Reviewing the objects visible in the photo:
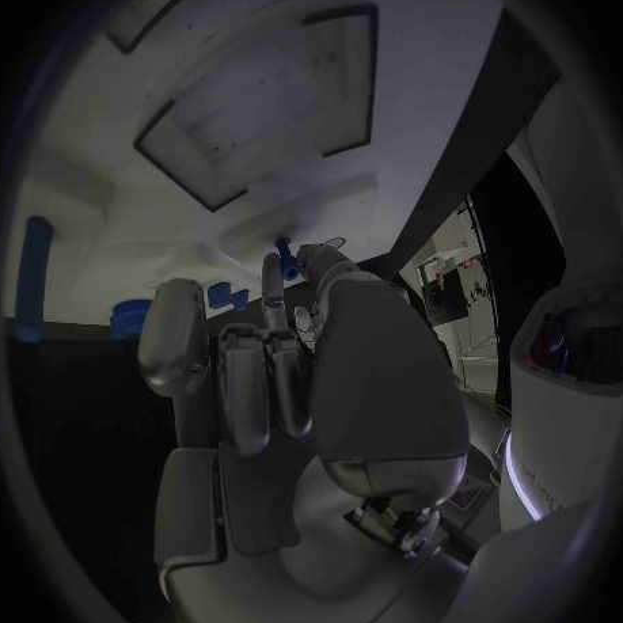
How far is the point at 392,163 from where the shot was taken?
0.09 metres

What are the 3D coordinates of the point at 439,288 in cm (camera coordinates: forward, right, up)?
(136.1, 111.3, 16.1)

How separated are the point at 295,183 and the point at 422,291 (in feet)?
5.54

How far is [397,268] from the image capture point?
1.214ft

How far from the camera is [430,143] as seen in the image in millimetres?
73

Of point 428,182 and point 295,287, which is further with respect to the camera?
point 295,287

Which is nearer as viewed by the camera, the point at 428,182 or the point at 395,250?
the point at 428,182

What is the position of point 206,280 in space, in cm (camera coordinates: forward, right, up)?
(15.2, -9.7, 2.3)

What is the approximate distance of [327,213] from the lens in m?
0.12

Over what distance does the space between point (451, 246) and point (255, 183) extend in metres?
1.60

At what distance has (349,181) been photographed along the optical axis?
9.5cm

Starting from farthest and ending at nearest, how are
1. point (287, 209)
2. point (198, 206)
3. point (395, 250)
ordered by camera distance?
point (395, 250) → point (287, 209) → point (198, 206)

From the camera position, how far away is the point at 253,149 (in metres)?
0.06

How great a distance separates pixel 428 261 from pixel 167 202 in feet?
5.42

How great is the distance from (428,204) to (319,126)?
143 millimetres

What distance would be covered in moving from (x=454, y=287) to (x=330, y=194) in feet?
5.37

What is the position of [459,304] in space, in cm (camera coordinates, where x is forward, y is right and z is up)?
(120.5, 121.1, 4.4)

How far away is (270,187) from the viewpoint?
0.09m

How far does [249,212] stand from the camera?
0.10 metres

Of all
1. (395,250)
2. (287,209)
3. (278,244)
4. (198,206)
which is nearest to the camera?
(198,206)

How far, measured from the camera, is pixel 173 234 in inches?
3.57

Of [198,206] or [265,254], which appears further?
[265,254]
